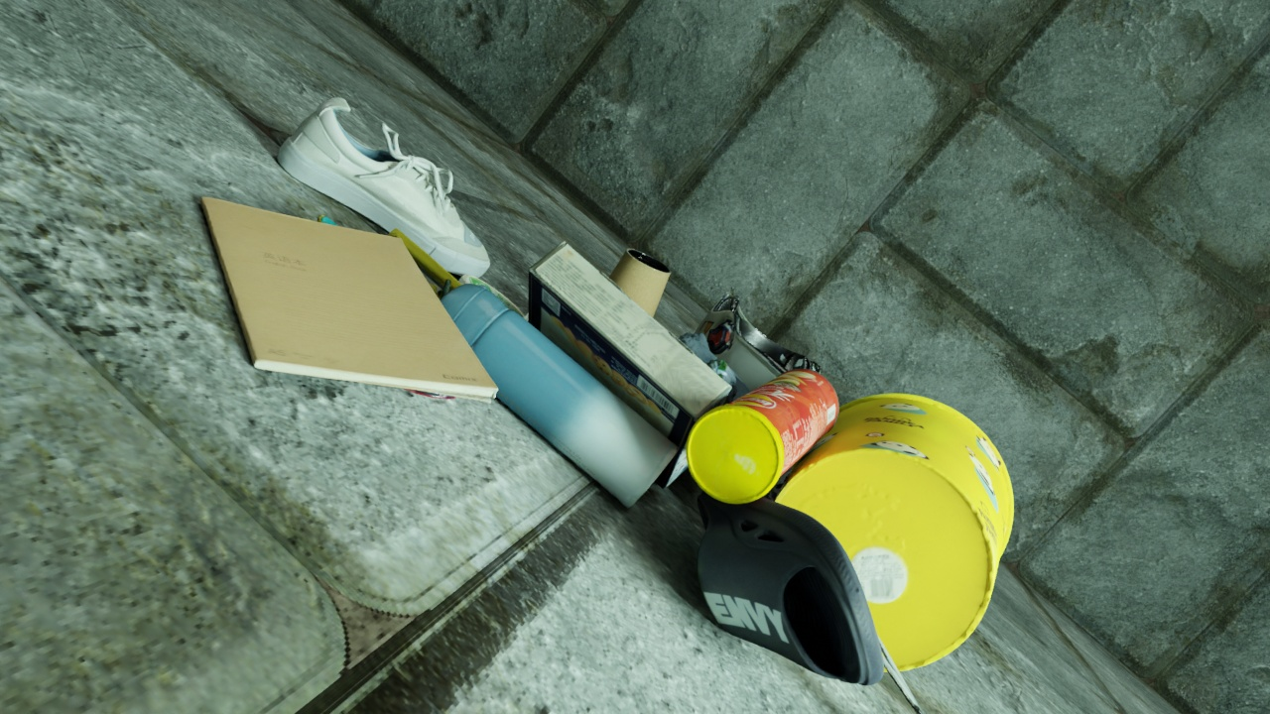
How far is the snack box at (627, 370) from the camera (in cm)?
77.8
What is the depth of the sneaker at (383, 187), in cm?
92.6
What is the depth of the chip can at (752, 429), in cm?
73.9
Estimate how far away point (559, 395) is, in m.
0.688
